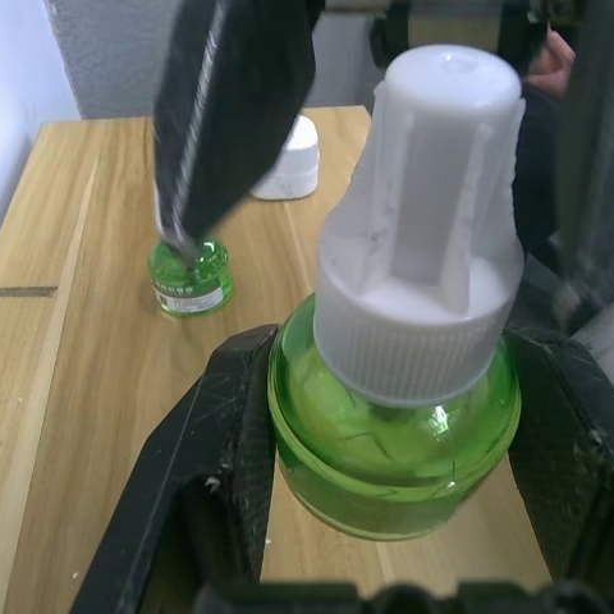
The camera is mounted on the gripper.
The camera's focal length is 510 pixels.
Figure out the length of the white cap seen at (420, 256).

4.2 centimetres

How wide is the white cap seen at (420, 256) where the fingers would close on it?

2.3 centimetres

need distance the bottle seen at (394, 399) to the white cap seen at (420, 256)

1.9 centimetres

